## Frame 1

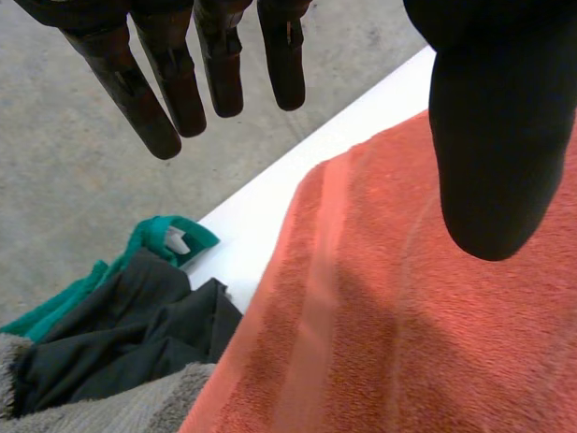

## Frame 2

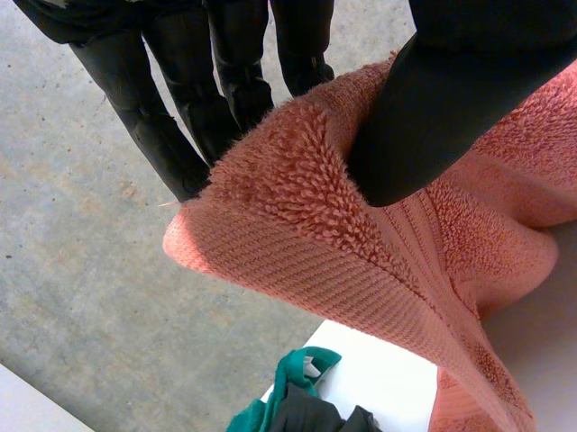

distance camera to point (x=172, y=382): 597 mm.
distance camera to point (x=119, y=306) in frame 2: 579 mm.
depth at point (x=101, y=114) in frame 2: 575 mm.
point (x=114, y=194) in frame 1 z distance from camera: 543 mm.
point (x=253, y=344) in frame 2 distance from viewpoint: 630 mm.
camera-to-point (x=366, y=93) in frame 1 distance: 646 mm.
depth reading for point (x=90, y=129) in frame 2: 570 mm.
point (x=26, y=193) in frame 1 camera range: 498 mm.
